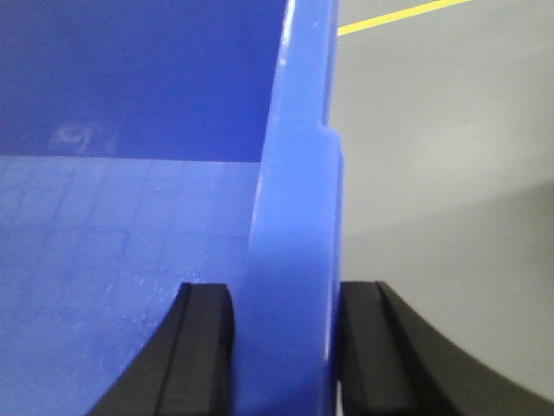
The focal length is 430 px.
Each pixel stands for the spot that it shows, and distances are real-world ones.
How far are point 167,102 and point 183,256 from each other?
9.7 cm

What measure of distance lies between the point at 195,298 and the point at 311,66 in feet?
0.288

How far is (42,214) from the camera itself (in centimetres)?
31.0

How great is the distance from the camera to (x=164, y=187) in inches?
12.16

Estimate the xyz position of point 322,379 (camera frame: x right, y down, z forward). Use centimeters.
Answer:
(1.0, 4.1, 9.5)

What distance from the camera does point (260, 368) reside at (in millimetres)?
98

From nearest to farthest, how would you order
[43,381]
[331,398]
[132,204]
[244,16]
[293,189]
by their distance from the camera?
[331,398], [293,189], [244,16], [43,381], [132,204]

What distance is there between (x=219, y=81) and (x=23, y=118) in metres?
0.151

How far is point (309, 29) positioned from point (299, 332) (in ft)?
0.354

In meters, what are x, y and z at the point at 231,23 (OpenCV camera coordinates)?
(-0.021, -0.082, 0.206)

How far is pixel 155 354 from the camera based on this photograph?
3.27 inches

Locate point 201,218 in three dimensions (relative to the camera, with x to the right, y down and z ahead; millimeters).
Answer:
(-51, 17, 290)

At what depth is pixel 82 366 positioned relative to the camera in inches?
10.13

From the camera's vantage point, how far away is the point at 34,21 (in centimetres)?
21.4

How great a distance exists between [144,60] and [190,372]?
0.191 meters

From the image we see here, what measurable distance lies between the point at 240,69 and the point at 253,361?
0.167m

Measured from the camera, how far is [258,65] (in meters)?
0.225

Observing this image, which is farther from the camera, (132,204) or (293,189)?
(132,204)

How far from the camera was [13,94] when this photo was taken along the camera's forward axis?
0.266m

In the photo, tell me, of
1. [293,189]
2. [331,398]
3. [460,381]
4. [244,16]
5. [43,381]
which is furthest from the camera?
[43,381]

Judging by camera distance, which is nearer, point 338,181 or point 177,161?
point 338,181

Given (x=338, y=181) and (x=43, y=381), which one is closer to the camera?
(x=338, y=181)

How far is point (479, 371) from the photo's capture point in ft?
0.238
